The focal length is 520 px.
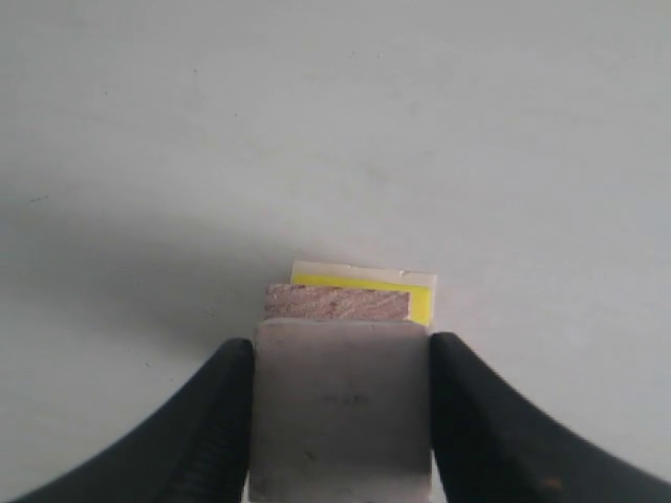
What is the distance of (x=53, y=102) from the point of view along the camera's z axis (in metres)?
0.398

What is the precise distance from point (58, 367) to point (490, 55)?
38.4 centimetres

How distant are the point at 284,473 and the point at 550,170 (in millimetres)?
350

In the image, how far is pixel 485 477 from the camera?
6.5cm

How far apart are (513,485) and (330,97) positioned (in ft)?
1.149

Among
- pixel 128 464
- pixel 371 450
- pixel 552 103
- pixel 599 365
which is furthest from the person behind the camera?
pixel 552 103

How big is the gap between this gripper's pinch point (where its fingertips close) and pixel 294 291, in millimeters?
59

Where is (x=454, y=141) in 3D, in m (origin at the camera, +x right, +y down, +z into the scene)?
(0.087, -0.065, 0.376)

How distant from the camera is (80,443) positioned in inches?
14.01

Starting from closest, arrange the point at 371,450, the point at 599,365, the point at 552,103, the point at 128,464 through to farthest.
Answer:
the point at 128,464, the point at 371,450, the point at 599,365, the point at 552,103

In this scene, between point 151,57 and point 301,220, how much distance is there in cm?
17.4

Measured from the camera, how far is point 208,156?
1.261ft

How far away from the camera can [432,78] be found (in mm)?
386

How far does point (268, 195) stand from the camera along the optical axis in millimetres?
377

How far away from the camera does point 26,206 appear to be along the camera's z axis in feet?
1.264

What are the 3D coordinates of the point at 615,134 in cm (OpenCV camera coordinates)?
(20.1, -6.9, 37.1)

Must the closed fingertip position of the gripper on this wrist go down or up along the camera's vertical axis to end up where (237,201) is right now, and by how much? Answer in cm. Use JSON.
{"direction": "up", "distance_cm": 5.5}

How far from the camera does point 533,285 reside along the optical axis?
13.97 inches

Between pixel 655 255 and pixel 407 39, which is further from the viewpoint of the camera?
pixel 407 39

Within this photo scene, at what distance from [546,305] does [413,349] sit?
10.93 inches

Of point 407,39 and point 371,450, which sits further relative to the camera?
point 407,39

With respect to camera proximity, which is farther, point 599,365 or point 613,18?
point 613,18

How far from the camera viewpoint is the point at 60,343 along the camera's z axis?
1.208ft

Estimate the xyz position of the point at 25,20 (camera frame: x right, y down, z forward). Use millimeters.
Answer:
(-243, -166, 411)

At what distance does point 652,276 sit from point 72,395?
0.404 meters

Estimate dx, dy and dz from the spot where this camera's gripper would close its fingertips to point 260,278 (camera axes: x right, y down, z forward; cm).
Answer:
(-5.4, 0.0, 24.7)

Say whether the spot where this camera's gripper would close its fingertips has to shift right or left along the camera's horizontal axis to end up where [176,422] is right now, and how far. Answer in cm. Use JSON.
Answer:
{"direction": "left", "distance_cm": 2.6}
